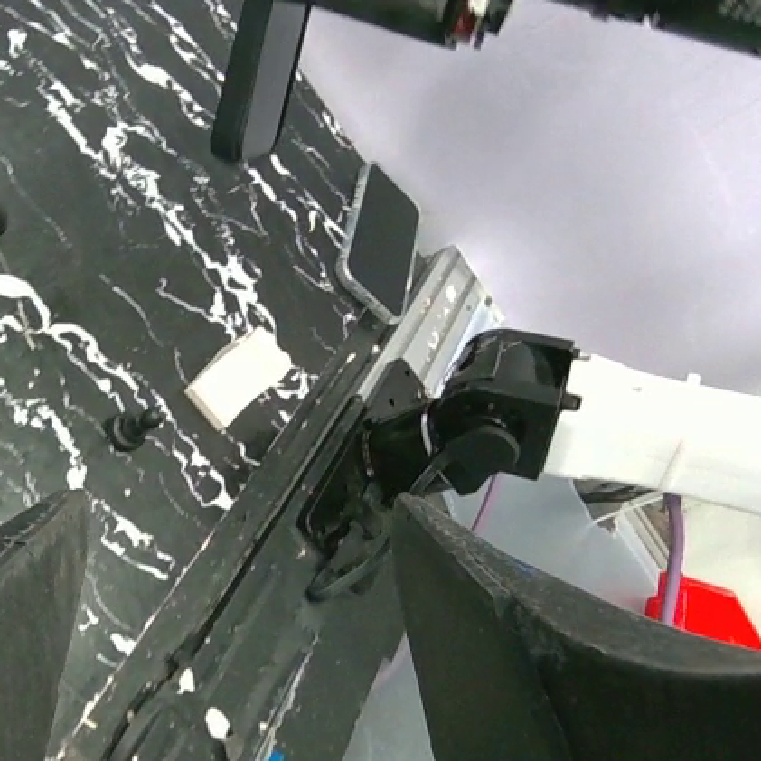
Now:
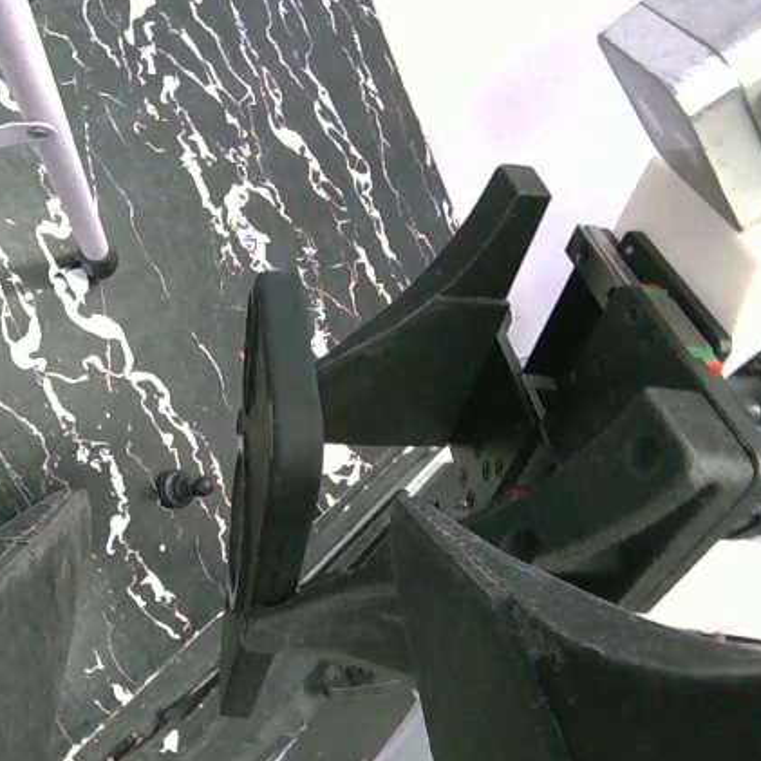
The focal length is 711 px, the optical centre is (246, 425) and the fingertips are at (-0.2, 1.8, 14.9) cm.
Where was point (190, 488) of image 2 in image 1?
[139, 425]
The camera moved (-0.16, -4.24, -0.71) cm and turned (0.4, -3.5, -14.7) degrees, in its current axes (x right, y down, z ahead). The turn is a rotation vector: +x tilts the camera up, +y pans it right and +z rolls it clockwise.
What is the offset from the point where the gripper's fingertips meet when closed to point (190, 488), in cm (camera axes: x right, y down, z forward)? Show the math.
In image 1: (139, 425)
Lens distortion: small
With the camera's turn undone = (139, 425) rotated by (-0.4, 3.5, 14.7) degrees = (185, 408)
Disparity in y = 408 - 488 = -80 px
Pixels from centre = 408 - 425 = -17 px
Depth = (focal length · move down - pixels from centre · move ahead) / disparity = (711 · (-4.24) - (-17) · (-0.71)) / (-80) = (-3014.64 - 12.07) / (-80) = -3026.71 / (-80) = 37.8 cm
Right of the camera = (x - centre x) · depth / focal length = (190 - 246) · 37.8 / 711 = -3.0 cm
Down from the camera = (y - centre y) · depth / focal length = (488 - 425) · 37.8 / 711 = 3.3 cm
Offset = (right, down, depth) - fingertips = (-3.0, 3.3, 37.8) - (-0.2, 1.8, 14.9) = (-2.8, 1.5, 22.9) cm
Would the fingertips close on that exact spot? no
